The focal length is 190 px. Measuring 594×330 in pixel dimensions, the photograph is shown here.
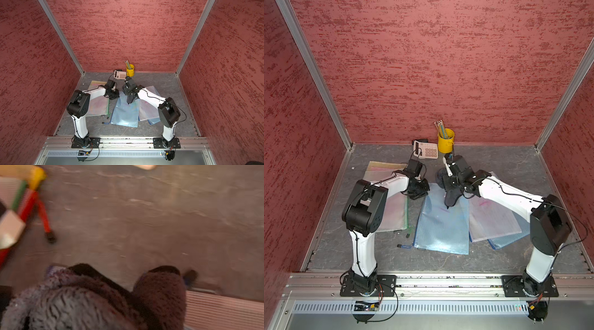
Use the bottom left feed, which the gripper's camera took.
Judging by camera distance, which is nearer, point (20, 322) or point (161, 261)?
point (20, 322)

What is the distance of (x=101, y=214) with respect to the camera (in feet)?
0.932

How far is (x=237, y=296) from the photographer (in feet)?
0.814

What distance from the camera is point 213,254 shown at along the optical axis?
0.877 ft

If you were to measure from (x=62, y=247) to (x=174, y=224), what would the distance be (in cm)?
15.6

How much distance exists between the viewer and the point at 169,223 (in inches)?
11.11

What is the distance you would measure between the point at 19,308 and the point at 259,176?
34.0 centimetres

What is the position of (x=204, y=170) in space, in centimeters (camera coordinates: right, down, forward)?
(9.9, -9.9, 31.6)

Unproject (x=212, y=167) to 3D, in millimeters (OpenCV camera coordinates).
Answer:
(109, -103, 317)

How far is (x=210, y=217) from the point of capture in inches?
11.31

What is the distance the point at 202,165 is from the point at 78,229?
0.198 metres

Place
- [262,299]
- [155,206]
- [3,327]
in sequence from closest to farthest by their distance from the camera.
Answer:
[3,327] → [262,299] → [155,206]

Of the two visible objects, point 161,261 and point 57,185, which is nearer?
point 161,261

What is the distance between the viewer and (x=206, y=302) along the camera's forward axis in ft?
0.798

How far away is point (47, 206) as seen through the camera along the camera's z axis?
11.30 inches

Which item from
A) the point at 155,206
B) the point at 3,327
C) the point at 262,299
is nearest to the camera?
the point at 3,327

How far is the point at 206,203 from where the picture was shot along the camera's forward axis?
0.969 feet

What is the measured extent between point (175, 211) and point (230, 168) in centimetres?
9.8

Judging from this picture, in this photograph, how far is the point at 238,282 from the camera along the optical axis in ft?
0.836

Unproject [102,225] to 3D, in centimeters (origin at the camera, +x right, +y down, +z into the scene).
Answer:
(-4.3, -2.8, 27.7)

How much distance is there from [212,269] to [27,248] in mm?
250

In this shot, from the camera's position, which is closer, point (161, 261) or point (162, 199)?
point (161, 261)

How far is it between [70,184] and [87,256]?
0.382 feet
